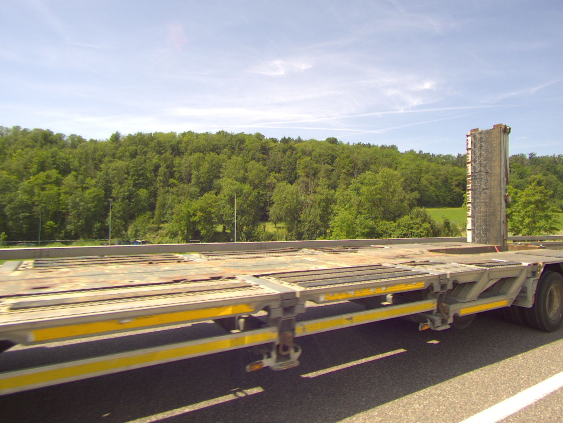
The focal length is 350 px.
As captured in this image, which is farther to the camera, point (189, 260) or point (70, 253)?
point (189, 260)

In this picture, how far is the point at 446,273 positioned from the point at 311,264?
1.36 m

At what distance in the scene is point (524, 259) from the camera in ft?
14.8

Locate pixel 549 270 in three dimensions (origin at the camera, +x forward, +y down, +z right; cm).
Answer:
(483, 77, 360)

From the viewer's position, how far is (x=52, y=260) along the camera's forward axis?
1.91 m

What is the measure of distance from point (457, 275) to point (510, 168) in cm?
600

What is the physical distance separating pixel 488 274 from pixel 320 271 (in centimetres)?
205

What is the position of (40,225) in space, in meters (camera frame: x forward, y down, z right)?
(1.87, 0.08, -1.35)

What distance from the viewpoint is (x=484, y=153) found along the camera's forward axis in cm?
878

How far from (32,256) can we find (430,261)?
12.7 feet

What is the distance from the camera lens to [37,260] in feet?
6.14

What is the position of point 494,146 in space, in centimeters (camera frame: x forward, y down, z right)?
(865, -150, 514)

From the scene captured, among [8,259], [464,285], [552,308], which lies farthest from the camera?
[552,308]

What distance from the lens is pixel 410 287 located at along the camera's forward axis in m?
3.40

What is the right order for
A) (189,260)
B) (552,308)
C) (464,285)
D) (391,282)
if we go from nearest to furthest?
(391,282), (189,260), (464,285), (552,308)

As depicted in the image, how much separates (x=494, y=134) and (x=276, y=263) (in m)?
7.47

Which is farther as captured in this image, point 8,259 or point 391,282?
point 391,282

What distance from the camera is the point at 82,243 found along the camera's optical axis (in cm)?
192

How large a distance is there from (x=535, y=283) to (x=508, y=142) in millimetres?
4710

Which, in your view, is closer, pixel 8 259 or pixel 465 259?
pixel 8 259

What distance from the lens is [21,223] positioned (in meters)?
1.80

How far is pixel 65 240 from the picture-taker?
1.87 meters

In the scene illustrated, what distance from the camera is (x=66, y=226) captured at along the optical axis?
1797 millimetres
